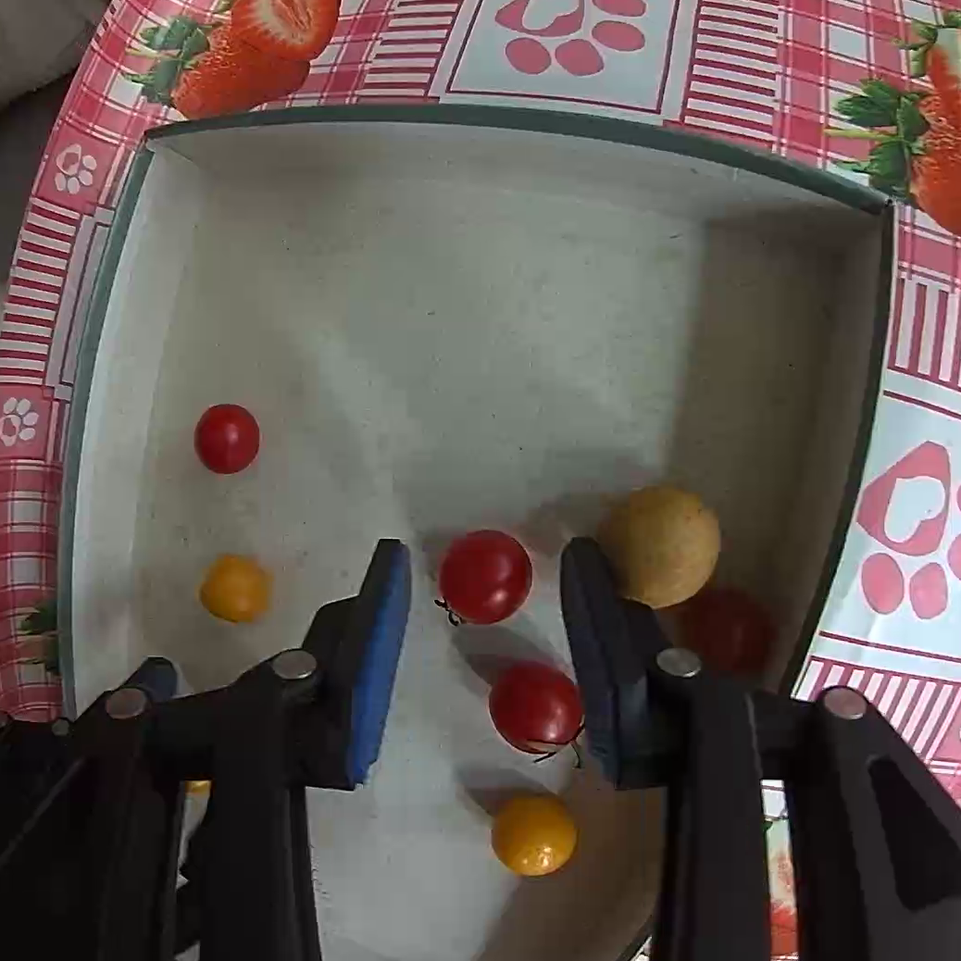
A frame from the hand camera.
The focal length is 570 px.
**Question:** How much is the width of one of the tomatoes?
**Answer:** 2.2cm

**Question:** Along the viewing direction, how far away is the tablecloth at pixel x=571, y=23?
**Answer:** 14.6cm

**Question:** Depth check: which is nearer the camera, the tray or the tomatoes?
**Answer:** The tomatoes

